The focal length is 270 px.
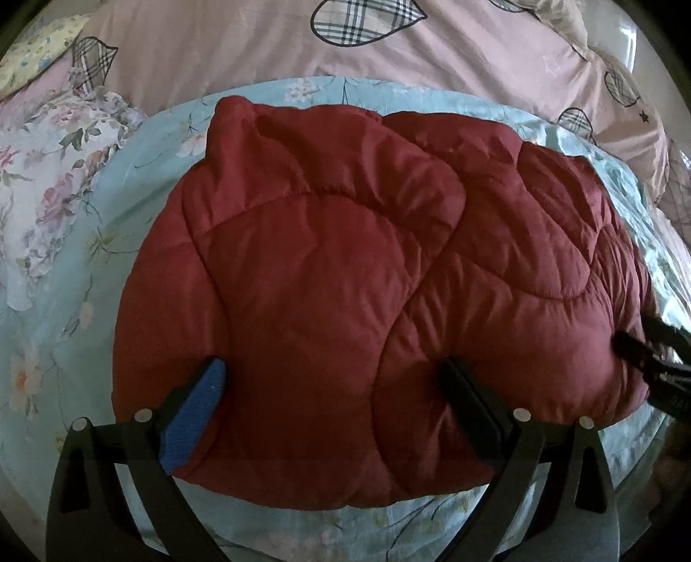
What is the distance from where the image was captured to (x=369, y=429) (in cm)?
9.0

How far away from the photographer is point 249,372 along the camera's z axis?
0.101 meters

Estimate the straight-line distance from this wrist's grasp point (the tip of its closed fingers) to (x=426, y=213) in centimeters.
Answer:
8.9

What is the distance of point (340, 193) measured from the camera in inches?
5.70

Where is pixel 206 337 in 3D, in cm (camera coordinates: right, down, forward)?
(-5.6, 2.4, 10.6)

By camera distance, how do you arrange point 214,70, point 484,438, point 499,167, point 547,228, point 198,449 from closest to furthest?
point 484,438 < point 198,449 < point 547,228 < point 499,167 < point 214,70

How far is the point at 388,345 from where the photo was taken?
0.102 metres

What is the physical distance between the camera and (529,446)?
1.89 inches

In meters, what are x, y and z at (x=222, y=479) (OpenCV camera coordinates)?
(-0.049, 0.086, 0.086)

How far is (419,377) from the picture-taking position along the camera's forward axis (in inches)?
3.82

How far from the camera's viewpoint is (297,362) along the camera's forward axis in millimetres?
99

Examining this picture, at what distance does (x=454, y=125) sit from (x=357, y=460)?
0.255m

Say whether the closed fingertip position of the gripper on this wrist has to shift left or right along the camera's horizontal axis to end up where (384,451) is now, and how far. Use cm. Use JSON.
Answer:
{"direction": "right", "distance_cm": 2.0}

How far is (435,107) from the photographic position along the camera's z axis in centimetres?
35.9

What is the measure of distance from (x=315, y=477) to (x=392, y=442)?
0.034m

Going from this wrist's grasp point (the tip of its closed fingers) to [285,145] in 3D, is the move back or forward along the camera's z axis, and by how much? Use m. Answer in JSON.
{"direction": "forward", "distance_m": 0.032}

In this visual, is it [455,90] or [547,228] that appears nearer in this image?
[547,228]

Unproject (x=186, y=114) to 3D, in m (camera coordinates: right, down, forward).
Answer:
(-0.261, -0.301, 0.352)

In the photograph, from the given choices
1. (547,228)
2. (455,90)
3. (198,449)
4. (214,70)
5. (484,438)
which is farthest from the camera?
(455,90)

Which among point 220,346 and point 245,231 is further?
point 245,231

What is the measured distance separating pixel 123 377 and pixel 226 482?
7.4 centimetres

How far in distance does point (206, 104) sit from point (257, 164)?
359mm

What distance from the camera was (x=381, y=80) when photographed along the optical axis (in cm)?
37.1

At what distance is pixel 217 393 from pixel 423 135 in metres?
0.231

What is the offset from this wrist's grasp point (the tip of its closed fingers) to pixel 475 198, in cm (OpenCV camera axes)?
(8.8, -8.7, 1.1)

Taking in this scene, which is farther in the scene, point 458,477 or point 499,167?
point 499,167

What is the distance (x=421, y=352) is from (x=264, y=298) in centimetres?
6.8
